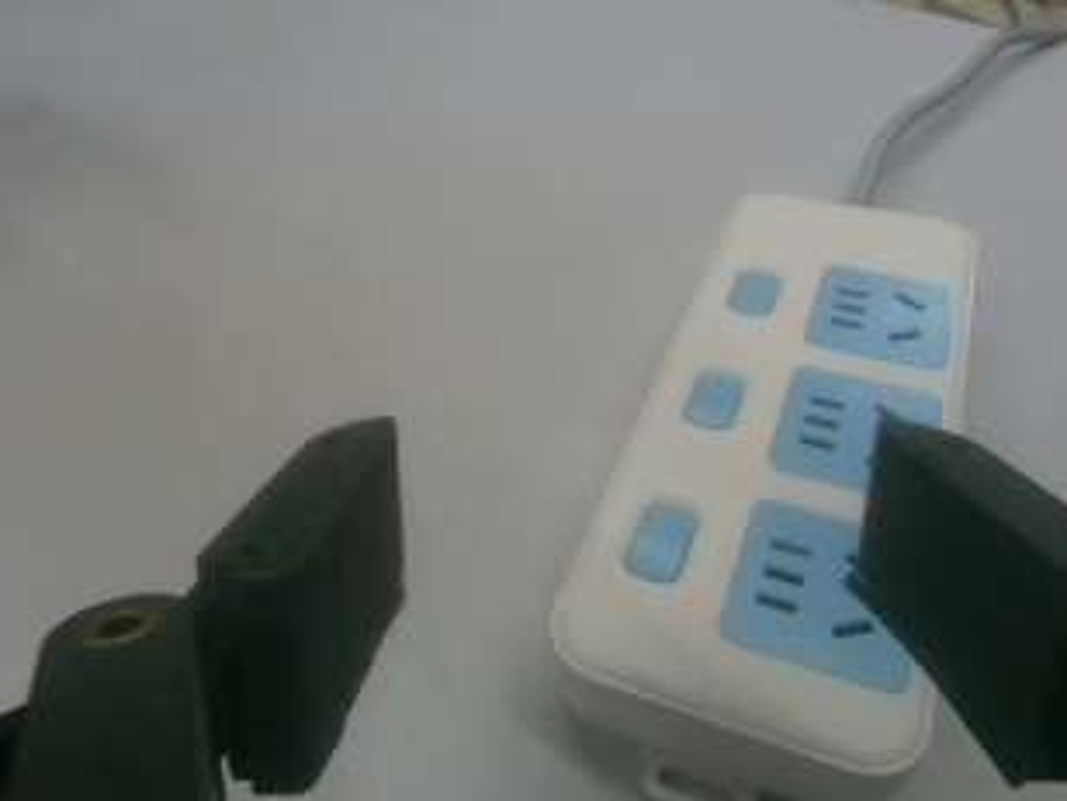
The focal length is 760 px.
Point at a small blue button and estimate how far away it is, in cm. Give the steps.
Pixel: (666, 525)
Edges: (634, 534), (687, 552)
Size in pixels = sqrt((687 - 634)**2 + (552 - 534)**2) = 56 px
Actual size ~ 1.1 cm
Distance from the camera = focal length * actual size / size in pixels = 760 * 1.1 / 56 = 14.9 cm
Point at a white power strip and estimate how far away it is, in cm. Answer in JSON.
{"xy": [732, 664], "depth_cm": 13.8}
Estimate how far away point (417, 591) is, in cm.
18.6
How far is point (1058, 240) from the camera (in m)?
0.260
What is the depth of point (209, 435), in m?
0.222
